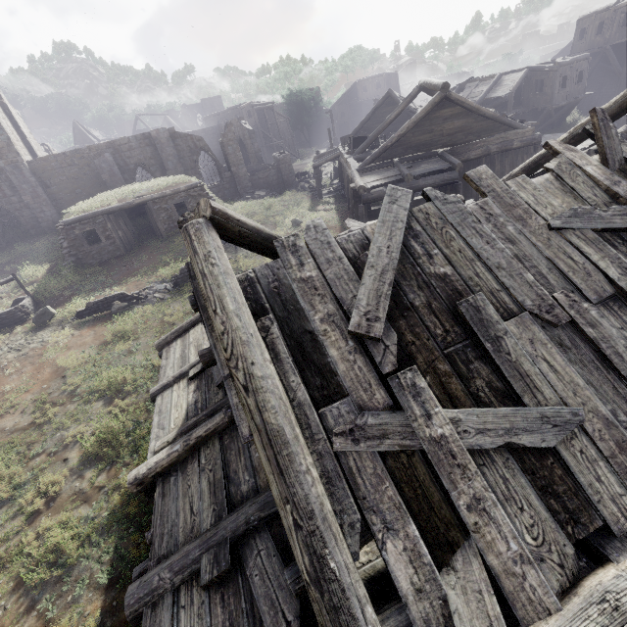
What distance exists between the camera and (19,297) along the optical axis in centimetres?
1669

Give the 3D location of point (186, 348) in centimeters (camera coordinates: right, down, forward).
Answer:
(-336, 92, 831)

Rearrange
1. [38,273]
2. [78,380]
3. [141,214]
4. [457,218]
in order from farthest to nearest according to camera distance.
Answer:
[141,214]
[38,273]
[78,380]
[457,218]

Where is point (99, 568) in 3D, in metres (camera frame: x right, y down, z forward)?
(-4.76, 5.67, 6.97)

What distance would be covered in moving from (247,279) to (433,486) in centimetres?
307

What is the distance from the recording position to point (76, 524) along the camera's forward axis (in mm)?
7770

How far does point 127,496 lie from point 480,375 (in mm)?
9230

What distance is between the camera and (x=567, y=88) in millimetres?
27016

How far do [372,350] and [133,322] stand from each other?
1401cm

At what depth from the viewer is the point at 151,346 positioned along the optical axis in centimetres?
1342

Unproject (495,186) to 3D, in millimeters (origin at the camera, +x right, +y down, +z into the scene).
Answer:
(2720, -1899, 4691)

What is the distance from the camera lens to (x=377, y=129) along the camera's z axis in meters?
19.5

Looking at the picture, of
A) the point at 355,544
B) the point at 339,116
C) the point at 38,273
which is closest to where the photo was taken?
the point at 355,544

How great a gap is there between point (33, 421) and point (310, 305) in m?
12.3

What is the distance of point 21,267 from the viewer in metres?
18.8

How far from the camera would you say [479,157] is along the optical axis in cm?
1603

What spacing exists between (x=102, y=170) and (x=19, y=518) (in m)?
24.5

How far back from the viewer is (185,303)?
15.4 meters

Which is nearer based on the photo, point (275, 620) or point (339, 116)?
point (275, 620)

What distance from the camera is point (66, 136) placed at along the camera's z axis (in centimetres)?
6366

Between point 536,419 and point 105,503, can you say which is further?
point 105,503

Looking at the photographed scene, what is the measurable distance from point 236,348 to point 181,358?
5.39 m

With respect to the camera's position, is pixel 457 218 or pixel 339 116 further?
pixel 339 116
